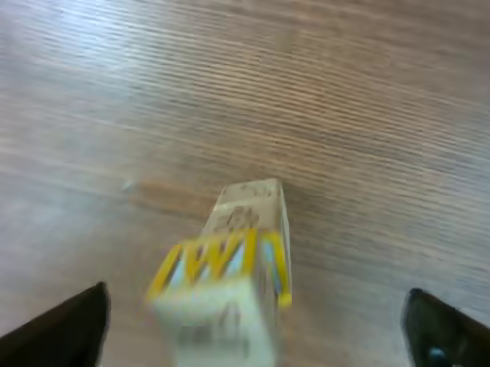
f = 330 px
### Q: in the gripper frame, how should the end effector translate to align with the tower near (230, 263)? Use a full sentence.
In the wrist camera view, aligning the jaws with the tower near (230, 263) takes a move of 7 mm left and 11 mm up.

